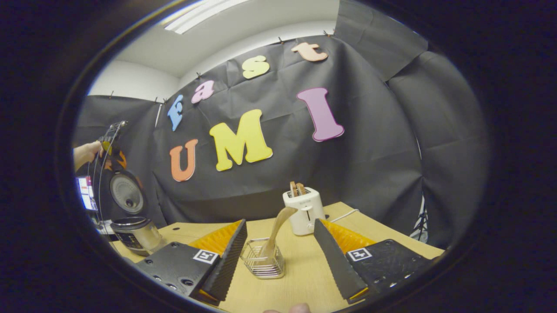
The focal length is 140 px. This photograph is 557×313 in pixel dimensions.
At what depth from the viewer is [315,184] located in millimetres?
672

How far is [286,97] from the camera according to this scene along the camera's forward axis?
67.5 cm

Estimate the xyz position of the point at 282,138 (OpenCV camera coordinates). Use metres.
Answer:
(0.029, -0.172, 0.681)

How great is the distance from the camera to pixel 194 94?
0.896m

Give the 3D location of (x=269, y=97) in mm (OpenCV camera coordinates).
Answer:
(-42, -459, 709)

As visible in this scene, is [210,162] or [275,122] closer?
[275,122]

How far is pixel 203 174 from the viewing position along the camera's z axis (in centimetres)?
81.4

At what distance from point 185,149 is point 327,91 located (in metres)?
1.007

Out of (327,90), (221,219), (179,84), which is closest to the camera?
(327,90)

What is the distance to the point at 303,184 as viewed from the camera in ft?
2.230

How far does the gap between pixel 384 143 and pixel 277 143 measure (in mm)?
535

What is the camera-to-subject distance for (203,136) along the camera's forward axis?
0.835 meters

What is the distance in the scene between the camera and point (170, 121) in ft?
3.157

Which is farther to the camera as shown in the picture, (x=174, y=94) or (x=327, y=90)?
(x=174, y=94)

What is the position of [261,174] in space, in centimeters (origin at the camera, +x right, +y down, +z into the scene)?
(-7.4, 3.0, 71.1)

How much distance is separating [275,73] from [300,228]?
37.10 inches

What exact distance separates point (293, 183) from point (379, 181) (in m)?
0.428

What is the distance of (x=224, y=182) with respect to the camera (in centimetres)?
77.0

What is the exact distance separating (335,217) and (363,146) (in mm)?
394

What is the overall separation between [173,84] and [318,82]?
99.54 inches

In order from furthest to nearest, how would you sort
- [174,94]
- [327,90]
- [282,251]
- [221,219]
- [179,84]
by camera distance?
[179,84], [174,94], [221,219], [327,90], [282,251]

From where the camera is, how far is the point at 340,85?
58.2 cm

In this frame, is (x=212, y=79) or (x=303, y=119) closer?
(x=303, y=119)
